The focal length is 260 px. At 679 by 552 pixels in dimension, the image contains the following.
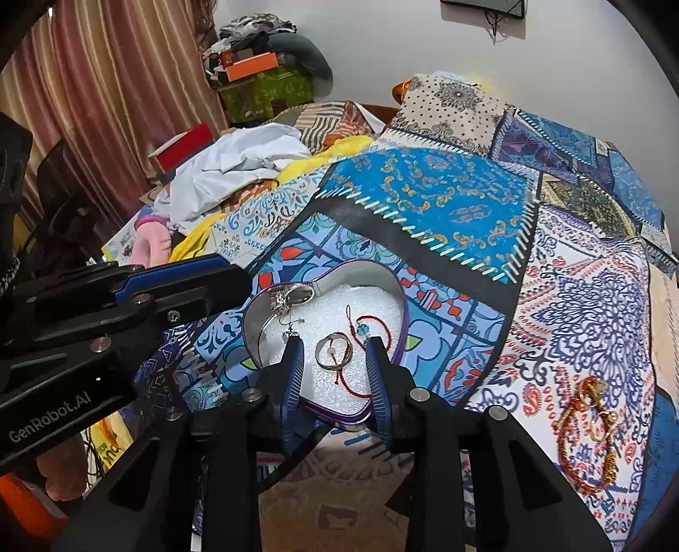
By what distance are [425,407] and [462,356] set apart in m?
0.100

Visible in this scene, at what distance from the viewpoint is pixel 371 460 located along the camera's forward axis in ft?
0.354

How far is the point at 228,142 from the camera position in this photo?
692 millimetres

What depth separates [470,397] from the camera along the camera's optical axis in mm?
111

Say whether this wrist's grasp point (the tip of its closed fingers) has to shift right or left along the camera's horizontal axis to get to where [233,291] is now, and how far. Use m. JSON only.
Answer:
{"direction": "left", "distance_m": 0.042}

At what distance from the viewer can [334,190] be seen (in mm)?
258

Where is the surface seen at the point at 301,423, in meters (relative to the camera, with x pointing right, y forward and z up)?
(-0.017, 0.135, -0.082)

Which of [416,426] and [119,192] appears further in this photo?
[119,192]

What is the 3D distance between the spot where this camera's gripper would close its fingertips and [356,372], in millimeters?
18

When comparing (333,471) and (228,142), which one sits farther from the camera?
(228,142)

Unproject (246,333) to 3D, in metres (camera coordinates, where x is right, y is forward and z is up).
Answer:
(-0.050, 0.149, -0.031)

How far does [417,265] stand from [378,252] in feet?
0.109

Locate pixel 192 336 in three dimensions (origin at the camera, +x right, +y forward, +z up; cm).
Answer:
(-11.8, 19.9, -4.7)

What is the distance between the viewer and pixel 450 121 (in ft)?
1.368

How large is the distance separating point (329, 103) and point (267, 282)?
94.2 cm

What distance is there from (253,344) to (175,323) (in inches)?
2.83

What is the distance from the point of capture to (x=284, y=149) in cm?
71.9

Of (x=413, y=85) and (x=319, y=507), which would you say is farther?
(x=413, y=85)

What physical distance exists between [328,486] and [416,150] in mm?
336

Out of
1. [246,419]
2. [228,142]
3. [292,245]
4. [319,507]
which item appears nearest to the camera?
[246,419]

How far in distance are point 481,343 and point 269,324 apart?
0.469 ft

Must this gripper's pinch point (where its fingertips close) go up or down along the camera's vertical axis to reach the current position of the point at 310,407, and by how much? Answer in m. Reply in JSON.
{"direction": "down", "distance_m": 0.026}

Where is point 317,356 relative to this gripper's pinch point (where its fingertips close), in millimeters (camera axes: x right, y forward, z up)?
(-9, 15, -6)

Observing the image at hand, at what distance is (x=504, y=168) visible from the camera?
317mm

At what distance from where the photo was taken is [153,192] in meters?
0.961

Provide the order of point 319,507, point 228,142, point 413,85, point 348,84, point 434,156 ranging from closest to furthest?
1. point 319,507
2. point 434,156
3. point 413,85
4. point 228,142
5. point 348,84

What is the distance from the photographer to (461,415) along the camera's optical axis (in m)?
0.068
